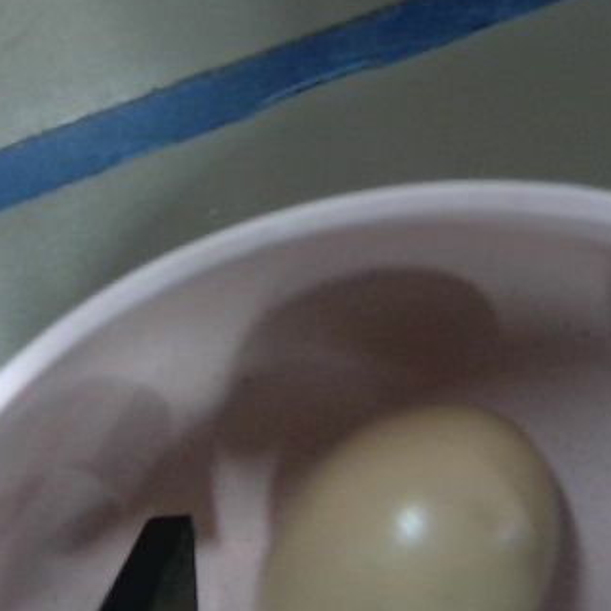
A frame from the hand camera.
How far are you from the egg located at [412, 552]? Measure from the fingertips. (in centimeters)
1.9
